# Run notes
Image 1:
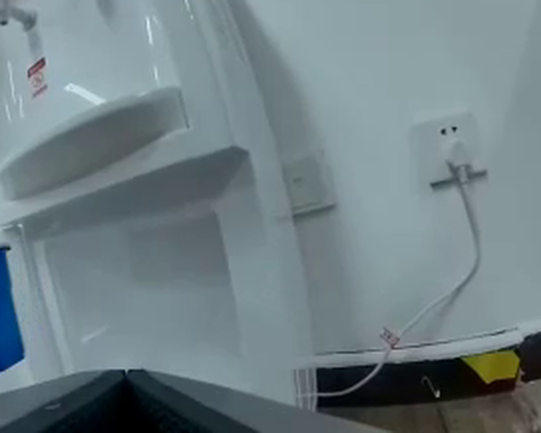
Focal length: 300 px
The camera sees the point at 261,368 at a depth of 24.9 cm.
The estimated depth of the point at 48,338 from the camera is 28.3 cm.
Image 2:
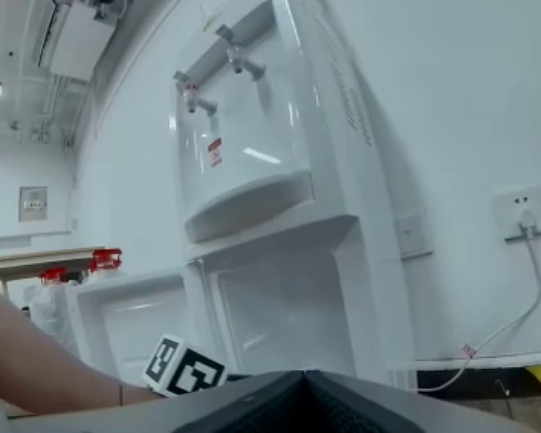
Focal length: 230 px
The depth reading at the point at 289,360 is 45.6 cm.
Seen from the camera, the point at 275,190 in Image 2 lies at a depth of 24.3 cm.
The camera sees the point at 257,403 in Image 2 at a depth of 6.3 cm.
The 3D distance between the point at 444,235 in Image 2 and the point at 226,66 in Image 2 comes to 50.8 cm.
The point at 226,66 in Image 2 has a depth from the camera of 39.5 cm.
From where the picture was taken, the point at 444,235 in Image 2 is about 36.2 cm away.
